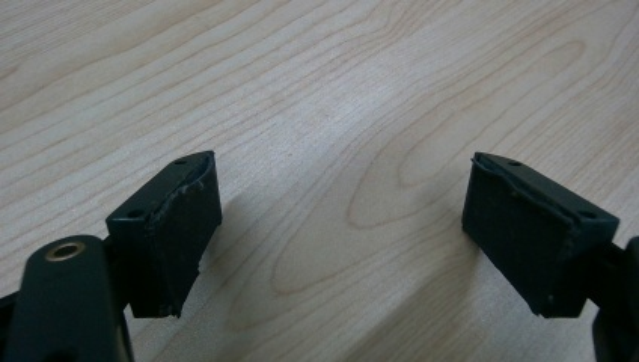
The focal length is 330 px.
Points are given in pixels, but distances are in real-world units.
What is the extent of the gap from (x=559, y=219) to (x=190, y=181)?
76 millimetres

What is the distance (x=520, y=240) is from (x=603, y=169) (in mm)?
69

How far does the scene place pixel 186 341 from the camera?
0.290ft

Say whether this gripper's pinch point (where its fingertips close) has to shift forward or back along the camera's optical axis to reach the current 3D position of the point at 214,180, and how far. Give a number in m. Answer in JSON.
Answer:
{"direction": "back", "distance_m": 0.022}

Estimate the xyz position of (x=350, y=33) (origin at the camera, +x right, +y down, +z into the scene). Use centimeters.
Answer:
(1.3, -6.1, 13.6)

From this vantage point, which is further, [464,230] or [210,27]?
[210,27]

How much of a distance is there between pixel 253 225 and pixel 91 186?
5.7 centimetres

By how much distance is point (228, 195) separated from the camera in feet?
0.35

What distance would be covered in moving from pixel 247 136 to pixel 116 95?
5.4cm

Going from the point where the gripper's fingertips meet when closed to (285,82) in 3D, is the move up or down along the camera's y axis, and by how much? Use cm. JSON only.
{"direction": "up", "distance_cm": 3.3}

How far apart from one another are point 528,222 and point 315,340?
0.06 meters

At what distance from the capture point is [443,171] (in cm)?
10.9

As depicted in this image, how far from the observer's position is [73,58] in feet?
0.43

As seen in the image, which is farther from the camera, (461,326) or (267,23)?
(267,23)

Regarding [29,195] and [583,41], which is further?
[583,41]

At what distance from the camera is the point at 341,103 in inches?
4.76

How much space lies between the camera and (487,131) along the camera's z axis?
4.57 inches

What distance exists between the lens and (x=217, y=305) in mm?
92

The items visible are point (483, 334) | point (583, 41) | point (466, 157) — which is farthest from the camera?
point (583, 41)

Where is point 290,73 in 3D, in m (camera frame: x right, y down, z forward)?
(-0.012, -0.042, 0.127)

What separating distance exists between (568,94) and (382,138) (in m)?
0.07

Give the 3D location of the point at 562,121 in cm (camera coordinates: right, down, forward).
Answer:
(8.8, -2.2, 11.8)

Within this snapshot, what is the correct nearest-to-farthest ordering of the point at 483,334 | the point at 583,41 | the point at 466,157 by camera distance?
the point at 483,334 < the point at 466,157 < the point at 583,41

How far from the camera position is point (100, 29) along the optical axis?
13.7 centimetres

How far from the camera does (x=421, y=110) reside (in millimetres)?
120

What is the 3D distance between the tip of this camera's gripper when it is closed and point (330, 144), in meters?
0.01

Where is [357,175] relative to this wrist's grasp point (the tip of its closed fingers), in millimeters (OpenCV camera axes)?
(8, 3, 1)
